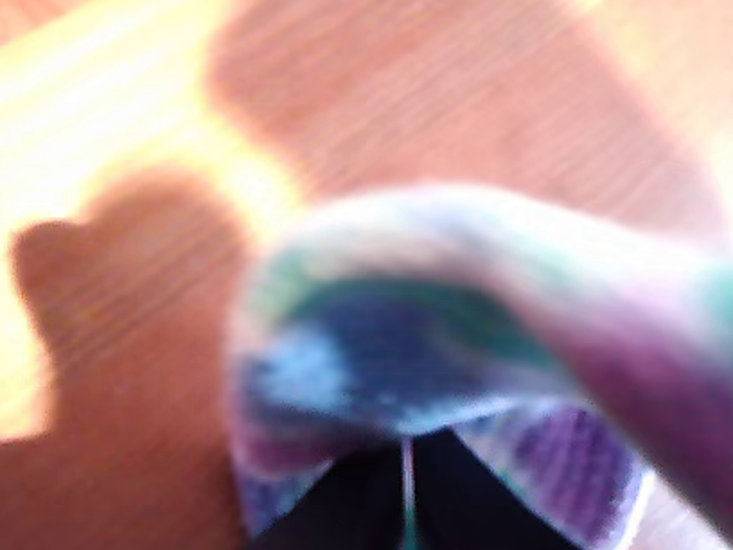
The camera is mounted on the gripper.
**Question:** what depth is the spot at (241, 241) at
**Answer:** The spot at (241, 241) sits about 13.8 cm away.

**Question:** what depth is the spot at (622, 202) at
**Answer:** The spot at (622, 202) sits about 19.0 cm away.

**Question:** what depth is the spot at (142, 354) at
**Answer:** The spot at (142, 354) sits about 12.9 cm away.

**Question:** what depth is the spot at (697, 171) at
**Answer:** The spot at (697, 171) sits about 20.5 cm away.

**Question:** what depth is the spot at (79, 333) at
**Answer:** The spot at (79, 333) sits about 12.4 cm away.

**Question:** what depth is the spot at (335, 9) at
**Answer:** The spot at (335, 9) sits about 14.8 cm away.

